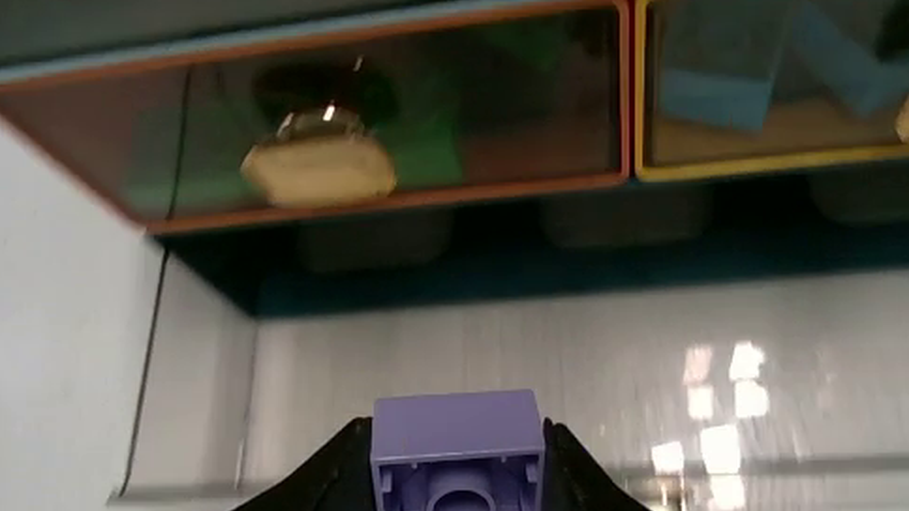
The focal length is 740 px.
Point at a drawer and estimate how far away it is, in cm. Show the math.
Location: (494, 104)
Edge pixels: (63, 163), (625, 88)
Span in pixels = √((625 − 63)² + (163 − 88)²) = 567 px
Actual span ≈ 15.4 cm
Depth = focal length × actual span / span in pixels = 740 × 15.4 / 567 = 20.1 cm
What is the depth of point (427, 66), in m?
0.172
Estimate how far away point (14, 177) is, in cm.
37.7
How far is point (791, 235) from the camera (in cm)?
29.2
